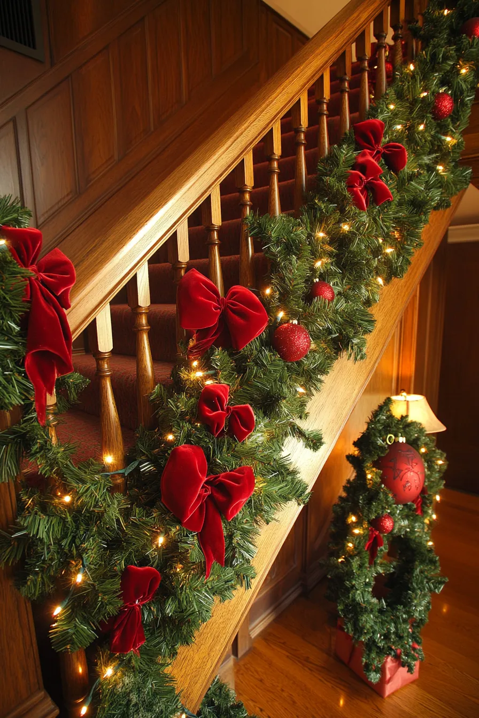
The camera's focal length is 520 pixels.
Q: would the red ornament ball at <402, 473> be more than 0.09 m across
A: yep
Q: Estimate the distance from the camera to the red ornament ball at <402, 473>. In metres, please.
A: roughly 1.53 m
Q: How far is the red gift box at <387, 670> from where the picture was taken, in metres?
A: roughly 1.55 m
